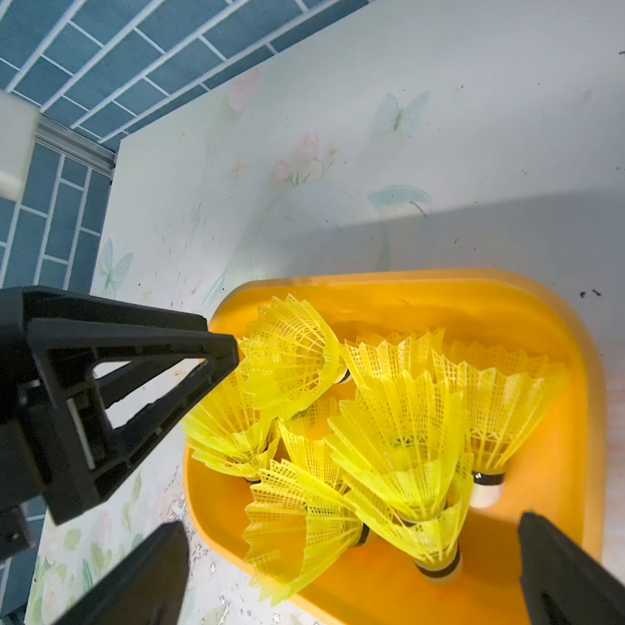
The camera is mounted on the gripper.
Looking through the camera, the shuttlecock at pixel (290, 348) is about 22.4 cm away.
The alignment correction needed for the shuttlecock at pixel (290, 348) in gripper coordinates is 3.4 cm to the left and 2.2 cm down.
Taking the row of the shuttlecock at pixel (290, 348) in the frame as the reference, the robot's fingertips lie below it.
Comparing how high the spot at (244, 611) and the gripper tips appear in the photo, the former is lower.
